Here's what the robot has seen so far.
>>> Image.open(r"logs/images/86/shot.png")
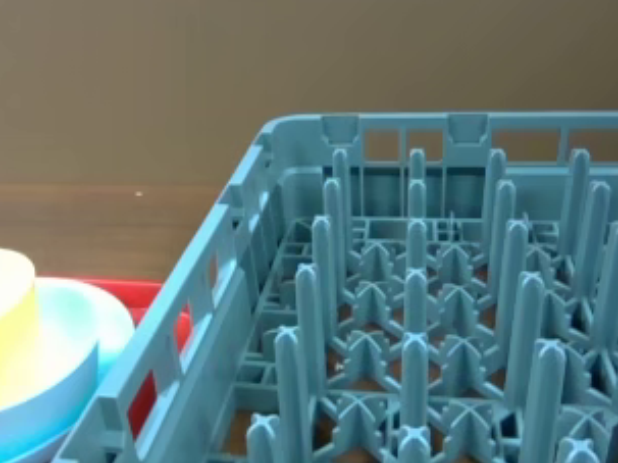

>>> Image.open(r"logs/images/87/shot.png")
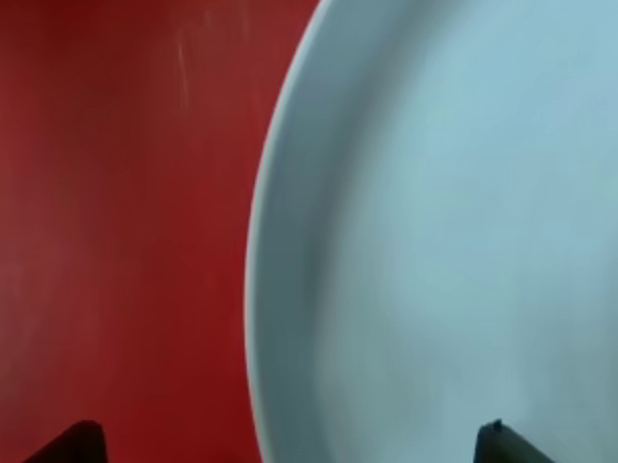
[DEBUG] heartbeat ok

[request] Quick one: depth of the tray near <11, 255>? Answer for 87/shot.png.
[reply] Close to 0.130 m.
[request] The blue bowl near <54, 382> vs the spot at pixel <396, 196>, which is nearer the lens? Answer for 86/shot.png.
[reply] The blue bowl near <54, 382> sits closer.
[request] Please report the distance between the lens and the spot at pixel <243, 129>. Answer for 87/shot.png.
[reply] I'd say 0.122 m.
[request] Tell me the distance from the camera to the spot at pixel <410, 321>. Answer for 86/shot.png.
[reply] Roughly 0.393 m.
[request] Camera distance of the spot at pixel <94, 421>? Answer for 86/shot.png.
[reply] 0.231 m.
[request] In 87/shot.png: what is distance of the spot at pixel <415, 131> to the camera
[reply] It's about 0.114 m away.
